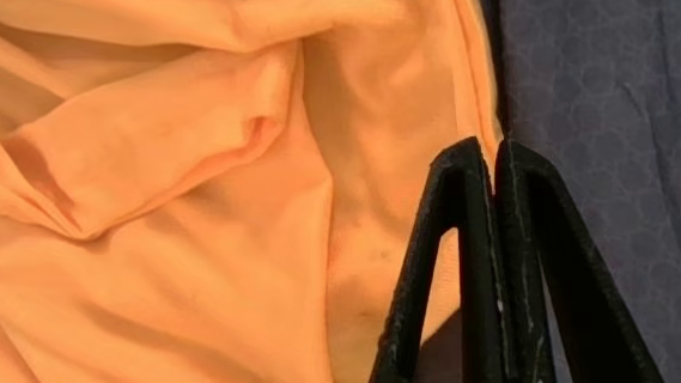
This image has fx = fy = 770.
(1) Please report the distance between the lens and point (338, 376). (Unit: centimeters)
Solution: 19.3
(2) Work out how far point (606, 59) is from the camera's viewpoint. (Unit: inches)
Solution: 6.7
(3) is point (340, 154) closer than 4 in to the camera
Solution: no
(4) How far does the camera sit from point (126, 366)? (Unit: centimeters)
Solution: 22.1
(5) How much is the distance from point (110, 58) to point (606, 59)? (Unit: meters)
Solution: 0.140
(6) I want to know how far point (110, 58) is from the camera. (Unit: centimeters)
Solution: 23.0
